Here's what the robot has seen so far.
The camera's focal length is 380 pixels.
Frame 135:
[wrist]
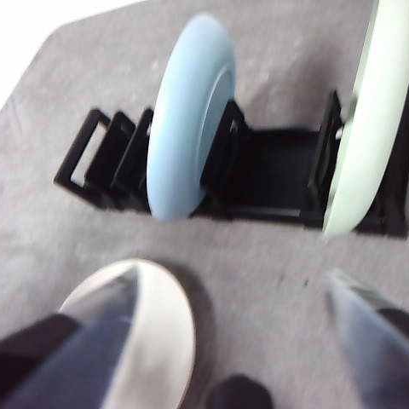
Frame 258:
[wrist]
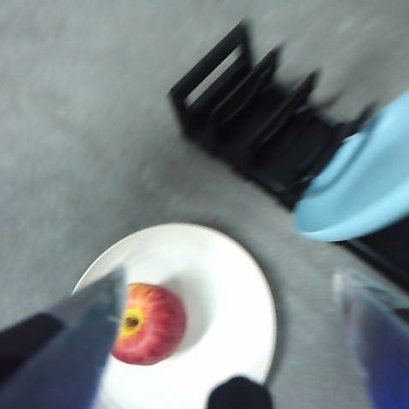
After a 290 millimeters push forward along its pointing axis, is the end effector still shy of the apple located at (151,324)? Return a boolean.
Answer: False
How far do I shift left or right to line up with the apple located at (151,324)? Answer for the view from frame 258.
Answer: Left 67 millimeters.
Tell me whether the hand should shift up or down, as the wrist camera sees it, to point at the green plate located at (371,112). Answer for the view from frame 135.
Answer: Up.
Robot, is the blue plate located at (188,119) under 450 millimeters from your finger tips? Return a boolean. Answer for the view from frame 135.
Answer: True
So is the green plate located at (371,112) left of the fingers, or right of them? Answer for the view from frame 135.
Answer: Right.
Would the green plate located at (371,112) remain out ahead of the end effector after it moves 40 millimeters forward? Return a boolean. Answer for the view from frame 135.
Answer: True
